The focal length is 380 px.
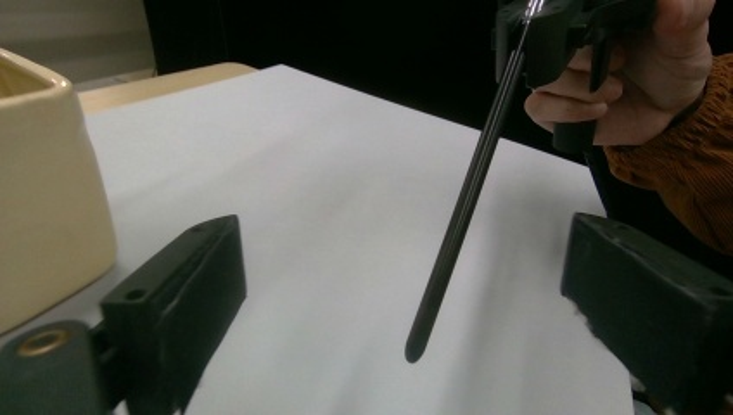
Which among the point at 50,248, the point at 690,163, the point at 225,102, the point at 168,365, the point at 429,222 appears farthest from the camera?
the point at 225,102

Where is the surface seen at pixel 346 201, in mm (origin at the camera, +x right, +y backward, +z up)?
(-17, -322, 5)

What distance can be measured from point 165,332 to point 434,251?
0.794ft

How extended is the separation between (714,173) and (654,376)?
0.248 meters

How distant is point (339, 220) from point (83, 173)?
0.553 feet

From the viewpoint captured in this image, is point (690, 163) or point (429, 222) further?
point (429, 222)

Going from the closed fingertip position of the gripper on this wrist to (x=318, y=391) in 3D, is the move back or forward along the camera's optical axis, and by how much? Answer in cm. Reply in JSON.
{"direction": "forward", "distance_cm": 7.1}

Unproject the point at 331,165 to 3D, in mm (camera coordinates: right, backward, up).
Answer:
(-34, -367, 41)

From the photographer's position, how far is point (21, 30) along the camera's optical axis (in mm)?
1145

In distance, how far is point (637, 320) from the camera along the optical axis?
0.069 metres

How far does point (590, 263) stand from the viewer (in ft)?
0.265

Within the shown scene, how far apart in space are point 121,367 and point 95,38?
171.2 centimetres

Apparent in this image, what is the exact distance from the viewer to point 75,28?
1269mm

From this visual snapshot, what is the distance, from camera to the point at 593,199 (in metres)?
0.410

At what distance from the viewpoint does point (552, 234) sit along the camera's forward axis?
0.337 metres

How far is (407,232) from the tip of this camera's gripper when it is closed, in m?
0.191

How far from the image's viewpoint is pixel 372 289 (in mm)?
245

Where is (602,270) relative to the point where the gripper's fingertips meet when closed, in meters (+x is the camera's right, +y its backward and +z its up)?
(0.039, 0.035, -0.007)

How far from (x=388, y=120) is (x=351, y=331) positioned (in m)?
0.330

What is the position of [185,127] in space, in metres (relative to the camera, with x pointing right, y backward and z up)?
(-0.182, -0.376, 0.081)

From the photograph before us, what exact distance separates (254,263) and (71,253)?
0.315ft

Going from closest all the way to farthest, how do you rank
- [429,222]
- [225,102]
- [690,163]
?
[690,163], [429,222], [225,102]

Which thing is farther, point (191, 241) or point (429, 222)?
point (429, 222)

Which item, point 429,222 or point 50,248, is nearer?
point 50,248

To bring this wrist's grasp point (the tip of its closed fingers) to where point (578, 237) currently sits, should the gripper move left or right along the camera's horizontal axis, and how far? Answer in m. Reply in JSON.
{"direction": "right", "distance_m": 0.038}

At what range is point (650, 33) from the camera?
179 millimetres

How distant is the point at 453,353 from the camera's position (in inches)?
8.48
